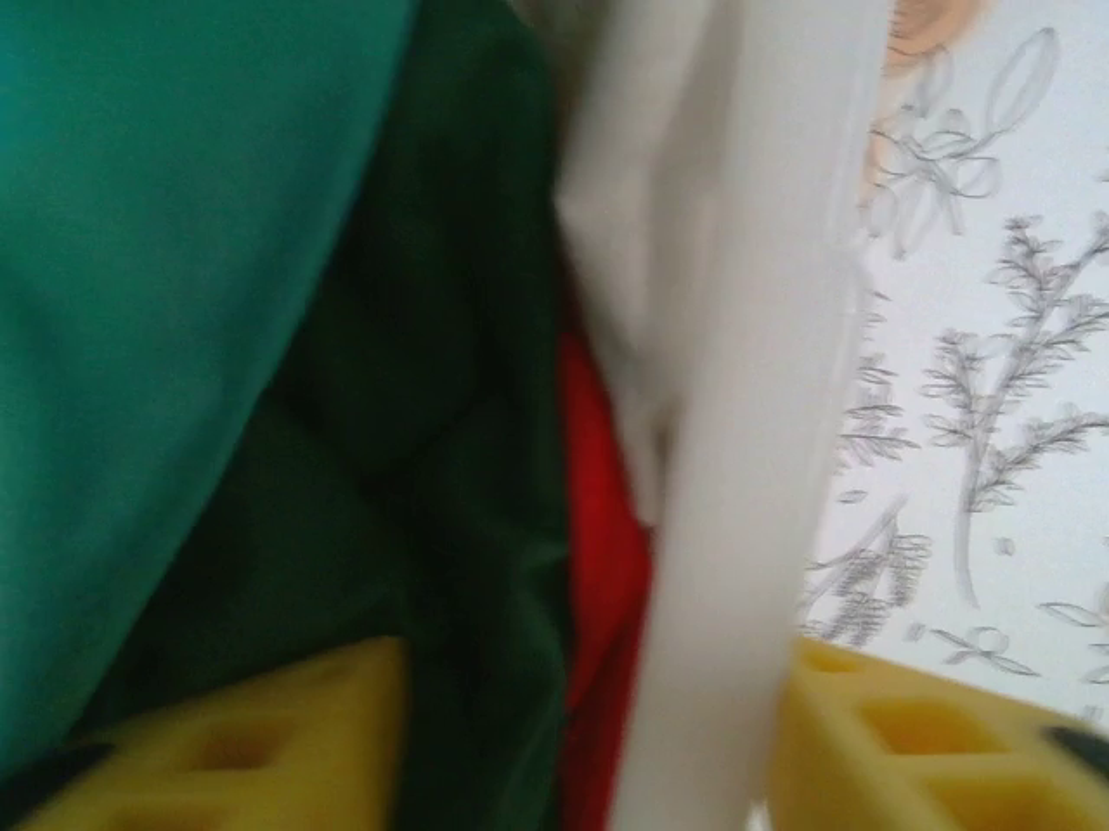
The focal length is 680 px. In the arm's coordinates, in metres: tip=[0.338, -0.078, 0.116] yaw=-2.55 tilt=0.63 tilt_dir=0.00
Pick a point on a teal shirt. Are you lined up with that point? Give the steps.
Teal shirt: pixel (158, 260)
Spot straight below the gripper: (573, 663)
Offset right in the image: about -0.023 m
Offset up in the image: about 0.054 m
Image right, in the arm's axes = (cos(yaw), sin(yaw)) = (cos(-2.55), sin(-2.55)) = (-0.830, -0.558)
Image up, in the arm's axes = (-sin(yaw), cos(yaw)) = (0.558, -0.830)
Move = offset right * image right + offset up * image up = -0.023 * (-0.830, -0.558) + 0.054 * (0.558, -0.830) = (0.049, -0.032) m
Target = tip + move = (0.338, -0.078) + (0.049, -0.032) = (0.387, -0.110) m
Length of the move = sqrt(0.049^2 + (-0.032)^2) = 0.059 m
Lined up (within 0.02 m)? 0.059 >= 0.02, so no
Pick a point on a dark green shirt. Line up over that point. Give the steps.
Dark green shirt: pixel (435, 435)
Spot straight below the gripper: (573, 663)
Offset right in the image: about -0.017 m
Offset up in the image: about 0.032 m
Image right, in the arm's axes = (cos(yaw), sin(yaw)) = (cos(-2.55), sin(-2.55)) = (-0.830, -0.558)
Image up, in the arm's axes = (-sin(yaw), cos(yaw)) = (0.558, -0.830)
Move = offset right * image right + offset up * image up = -0.017 * (-0.830, -0.558) + 0.032 * (0.558, -0.830) = (0.032, -0.017) m
Target = tip + move = (0.338, -0.078) + (0.032, -0.017) = (0.370, -0.095) m
Length of the move = sqrt(0.032^2 + (-0.017)^2) = 0.036 m
Lined up before the move (within 0.02 m)? 0.036 >= 0.02, so no
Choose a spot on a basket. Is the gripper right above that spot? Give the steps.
Basket: pixel (745, 435)
Spot straight below the gripper: (573, 663)
Offset right in the image: about 0.022 m
Offset up in the image: about 0.033 m
Image right, in the arm's axes = (cos(yaw), sin(yaw)) = (cos(-2.55), sin(-2.55)) = (-0.830, -0.558)
Image up, in the arm's axes = (-sin(yaw), cos(yaw)) = (0.558, -0.830)
Move = offset right * image right + offset up * image up = 0.022 * (-0.830, -0.558) + 0.033 * (0.558, -0.830) = (0.000, -0.040) m
Target = tip + move = (0.338, -0.078) + (0.000, -0.040) = (0.338, -0.118) m
Length of the move = sqrt(0.000^2 + (-0.040)^2) = 0.040 m
Lined up (within 0.02 m)? 0.040 >= 0.02, so no
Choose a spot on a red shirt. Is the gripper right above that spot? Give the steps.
Red shirt: pixel (598, 521)
Spot straight below the gripper: (573, 663)
Offset right in the image: about 0.004 m
Offset up in the image: about 0.020 m
Image right, in the arm's axes = (cos(yaw), sin(yaw)) = (cos(-2.55), sin(-2.55)) = (-0.830, -0.558)
Image up, in the arm's axes = (-sin(yaw), cos(yaw)) = (0.558, -0.830)
Move = offset right * image right + offset up * image up = 0.004 * (-0.830, -0.558) + 0.020 * (0.558, -0.830) = (0.008, -0.019) m
Target = tip + move = (0.338, -0.078) + (0.008, -0.019) = (0.346, -0.097) m
Length of the move = sqrt(0.008^2 + (-0.019)^2) = 0.021 m
Lined up (within 0.02 m)? 0.021 >= 0.02, so no
